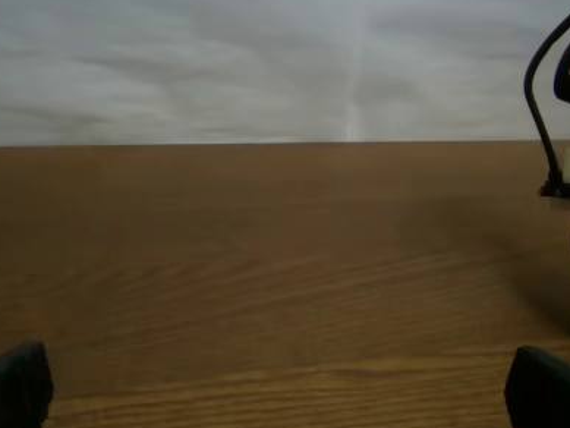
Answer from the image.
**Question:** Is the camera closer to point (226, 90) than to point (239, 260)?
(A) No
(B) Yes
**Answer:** A

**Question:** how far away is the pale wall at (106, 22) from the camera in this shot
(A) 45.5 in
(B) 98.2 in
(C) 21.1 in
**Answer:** C

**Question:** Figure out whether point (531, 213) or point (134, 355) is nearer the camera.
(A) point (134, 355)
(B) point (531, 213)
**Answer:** A

